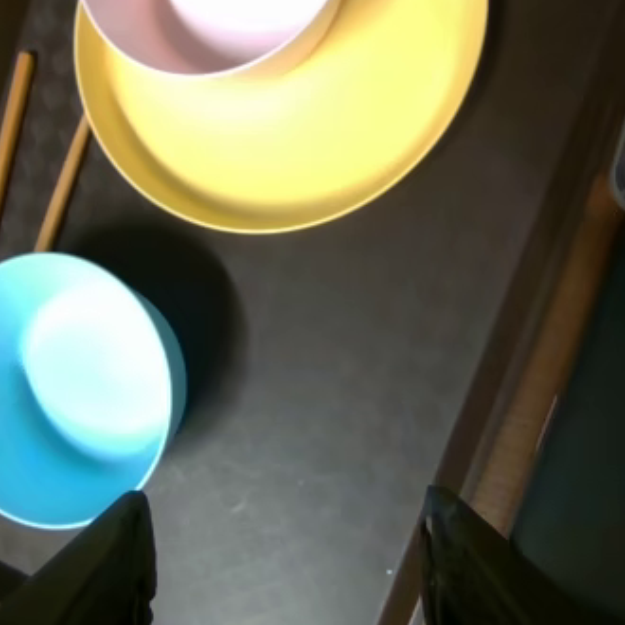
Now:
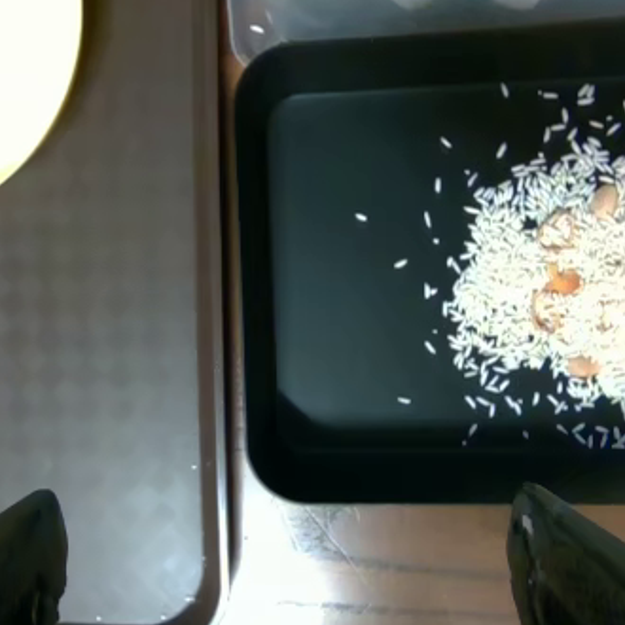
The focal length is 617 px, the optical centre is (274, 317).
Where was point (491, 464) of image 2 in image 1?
out of view
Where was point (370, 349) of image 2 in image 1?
out of view
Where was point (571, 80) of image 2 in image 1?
out of view
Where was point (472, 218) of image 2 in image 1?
out of view
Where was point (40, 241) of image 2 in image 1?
[323, 290]
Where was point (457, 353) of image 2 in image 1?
out of view
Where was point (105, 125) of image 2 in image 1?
[435, 201]
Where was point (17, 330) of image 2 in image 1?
[265, 367]
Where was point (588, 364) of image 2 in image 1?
out of view
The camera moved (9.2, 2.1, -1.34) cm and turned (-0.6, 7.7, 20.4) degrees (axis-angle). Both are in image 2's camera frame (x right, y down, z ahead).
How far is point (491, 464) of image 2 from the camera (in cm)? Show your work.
Same point in image 1: out of view, so can't triangulate
Depth ≈ 28.3 cm
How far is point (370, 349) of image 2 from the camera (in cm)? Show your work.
Same point in image 1: out of view, so can't triangulate
Depth ≈ 28.7 cm
